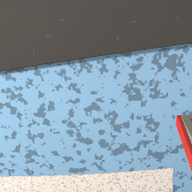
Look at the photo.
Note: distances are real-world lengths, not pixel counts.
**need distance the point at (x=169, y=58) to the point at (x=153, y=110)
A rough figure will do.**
46 mm

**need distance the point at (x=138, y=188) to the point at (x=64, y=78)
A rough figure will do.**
127 mm

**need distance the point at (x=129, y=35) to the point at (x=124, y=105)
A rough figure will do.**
79 mm

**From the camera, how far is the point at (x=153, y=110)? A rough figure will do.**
271 mm

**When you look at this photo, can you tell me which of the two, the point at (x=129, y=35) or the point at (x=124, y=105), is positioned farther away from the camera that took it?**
the point at (x=124, y=105)

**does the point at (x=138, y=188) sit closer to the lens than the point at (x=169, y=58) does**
nope

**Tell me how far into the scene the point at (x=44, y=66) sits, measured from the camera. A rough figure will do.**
258 mm

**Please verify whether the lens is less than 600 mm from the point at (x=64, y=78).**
yep

